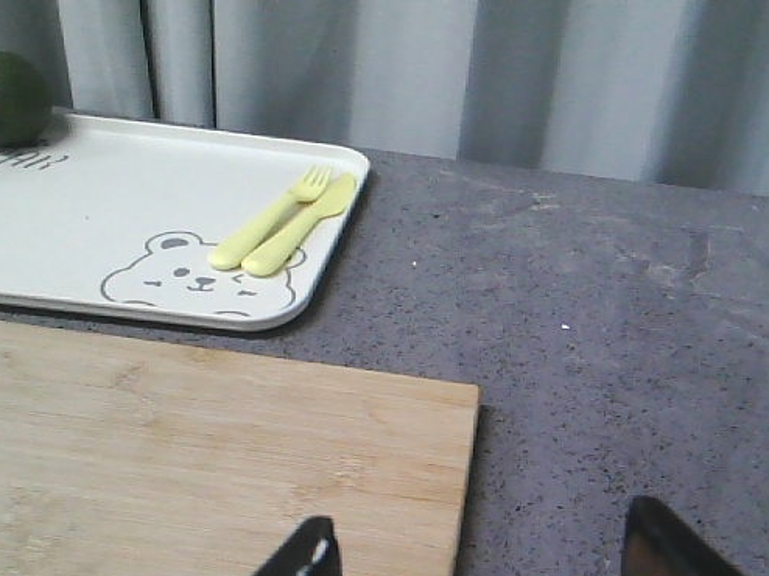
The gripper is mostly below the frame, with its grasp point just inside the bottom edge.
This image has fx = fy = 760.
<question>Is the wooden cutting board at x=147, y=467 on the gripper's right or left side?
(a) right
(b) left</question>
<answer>(b) left</answer>
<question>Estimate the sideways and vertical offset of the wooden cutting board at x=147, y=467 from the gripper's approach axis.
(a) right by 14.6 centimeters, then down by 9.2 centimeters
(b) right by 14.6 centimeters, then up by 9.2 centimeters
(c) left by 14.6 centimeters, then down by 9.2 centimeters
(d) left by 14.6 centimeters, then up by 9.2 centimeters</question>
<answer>(c) left by 14.6 centimeters, then down by 9.2 centimeters</answer>
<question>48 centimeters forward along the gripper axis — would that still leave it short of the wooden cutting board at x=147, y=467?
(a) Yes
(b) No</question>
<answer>(b) No</answer>
